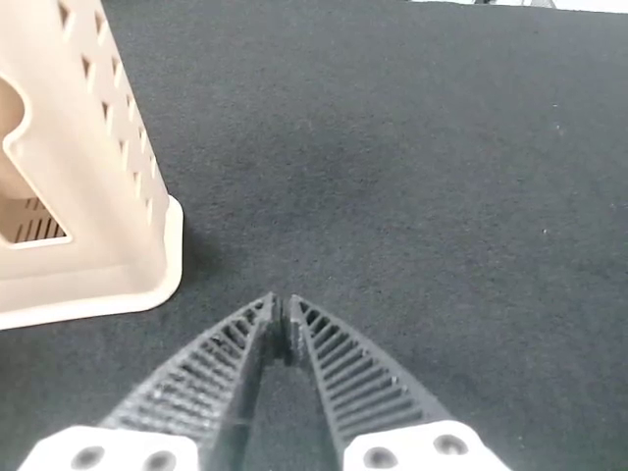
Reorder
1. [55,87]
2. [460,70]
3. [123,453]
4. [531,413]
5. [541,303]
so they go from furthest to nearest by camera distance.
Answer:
[460,70] → [541,303] → [531,413] → [55,87] → [123,453]

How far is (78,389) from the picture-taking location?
0.186m

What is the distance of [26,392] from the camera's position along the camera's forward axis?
0.186m

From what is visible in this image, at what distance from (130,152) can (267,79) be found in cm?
17.5

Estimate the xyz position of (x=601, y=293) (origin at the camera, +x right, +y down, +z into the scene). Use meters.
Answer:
(0.136, 0.030, 0.208)

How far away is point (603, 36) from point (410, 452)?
37.9 cm

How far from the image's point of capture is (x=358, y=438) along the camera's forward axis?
79 millimetres

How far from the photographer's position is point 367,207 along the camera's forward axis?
0.791 ft

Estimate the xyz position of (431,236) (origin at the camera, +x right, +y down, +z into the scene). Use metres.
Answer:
(0.063, 0.004, 0.228)

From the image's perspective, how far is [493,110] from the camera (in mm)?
288

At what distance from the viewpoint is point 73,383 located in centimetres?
18.7

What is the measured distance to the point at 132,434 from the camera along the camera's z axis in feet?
0.260

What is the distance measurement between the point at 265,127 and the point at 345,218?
0.289ft

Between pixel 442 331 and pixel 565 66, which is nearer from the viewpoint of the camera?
pixel 442 331

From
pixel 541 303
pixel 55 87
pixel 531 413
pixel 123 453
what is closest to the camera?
pixel 123 453

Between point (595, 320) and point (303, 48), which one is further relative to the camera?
point (303, 48)

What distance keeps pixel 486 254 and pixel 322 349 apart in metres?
0.144

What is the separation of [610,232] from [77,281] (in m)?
0.255

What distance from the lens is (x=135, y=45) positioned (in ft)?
1.114

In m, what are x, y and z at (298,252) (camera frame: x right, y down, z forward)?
(-0.005, 0.011, 0.224)

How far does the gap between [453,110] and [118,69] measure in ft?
0.693

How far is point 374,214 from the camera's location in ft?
0.781

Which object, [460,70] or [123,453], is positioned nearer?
[123,453]
